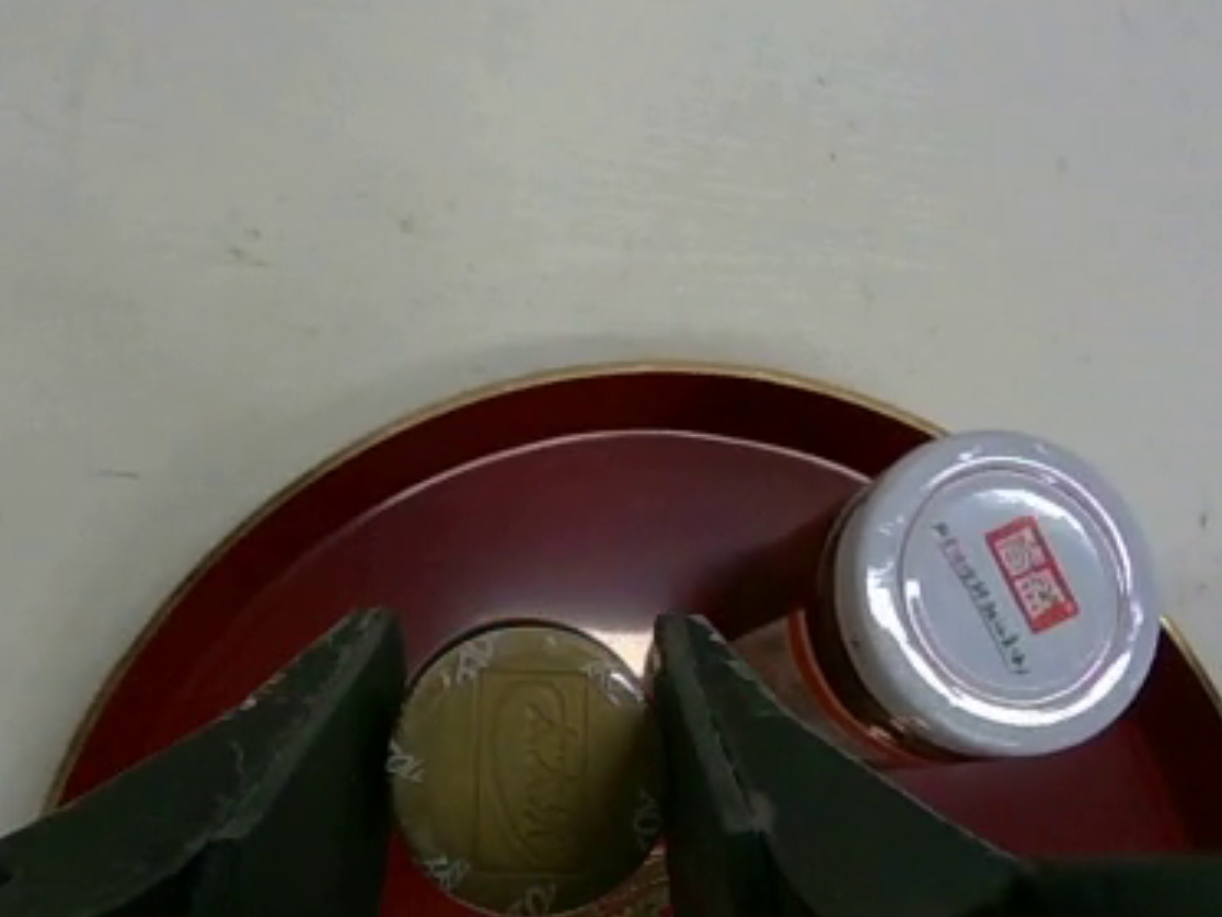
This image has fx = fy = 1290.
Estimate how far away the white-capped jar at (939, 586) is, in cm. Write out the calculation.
Physical span ≈ 6.2 cm
Edge pixels: (846, 512), (1108, 721)
Span in pixels = sqrt((1108 - 846)^2 + (721 - 512)^2) = 335 px
Depth = focal length * physical span / span in pixels = 1290 * 6.2 / 335 = 23.9 cm
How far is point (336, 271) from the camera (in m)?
0.335
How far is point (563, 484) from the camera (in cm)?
32.8
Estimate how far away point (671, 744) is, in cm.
12.6
